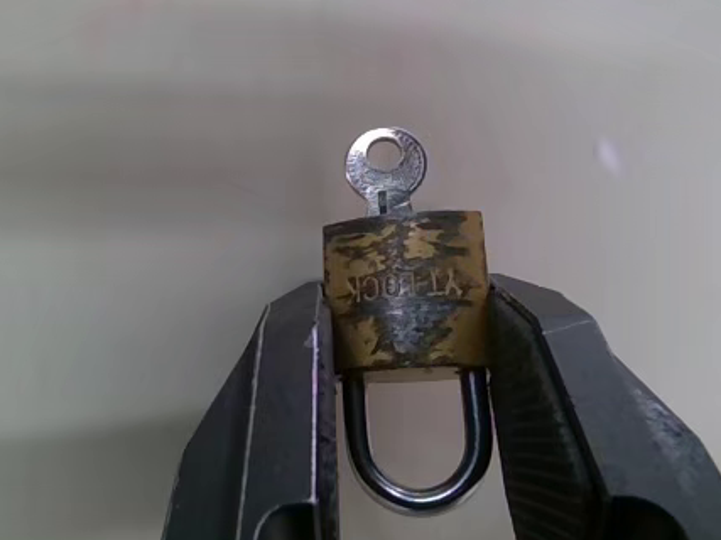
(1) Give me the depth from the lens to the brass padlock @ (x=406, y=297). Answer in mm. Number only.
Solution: 91
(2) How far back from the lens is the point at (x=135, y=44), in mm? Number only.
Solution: 113
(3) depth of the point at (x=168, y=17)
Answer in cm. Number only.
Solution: 11.6
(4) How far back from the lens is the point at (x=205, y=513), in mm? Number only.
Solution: 60
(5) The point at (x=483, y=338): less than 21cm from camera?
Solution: Yes.
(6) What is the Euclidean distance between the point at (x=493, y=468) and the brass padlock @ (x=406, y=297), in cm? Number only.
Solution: 3.1
